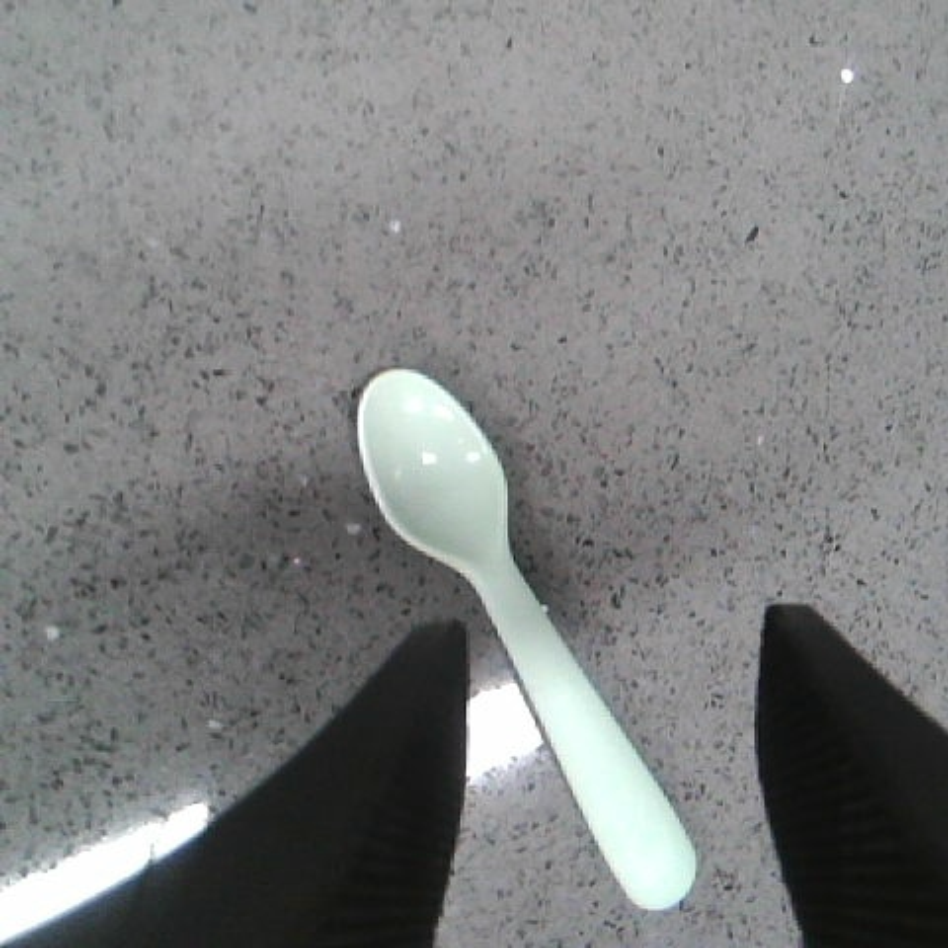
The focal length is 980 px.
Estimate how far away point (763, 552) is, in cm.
29.3
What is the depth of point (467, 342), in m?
0.277
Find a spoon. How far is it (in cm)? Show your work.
Position in the image: (431, 469)
Edge pixels: (383, 372), (652, 909)
Size in pixels = sqrt((652 - 383)^2 + (909 - 372)^2) = 601 px
Physical size ≈ 16.1 cm
Depth = focal length * physical size / size in pixels = 980 * 16.1 / 601 = 26.3 cm
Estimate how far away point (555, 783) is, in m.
0.269
